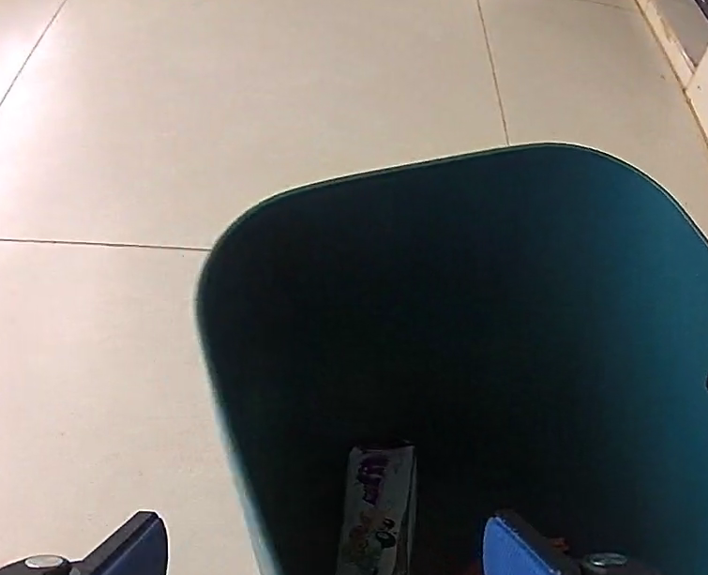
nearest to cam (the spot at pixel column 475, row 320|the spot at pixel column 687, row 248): The spot at pixel column 687, row 248
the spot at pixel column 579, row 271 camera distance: 336 mm
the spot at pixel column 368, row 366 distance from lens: 382 mm
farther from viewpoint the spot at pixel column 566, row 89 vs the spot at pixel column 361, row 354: The spot at pixel column 566, row 89
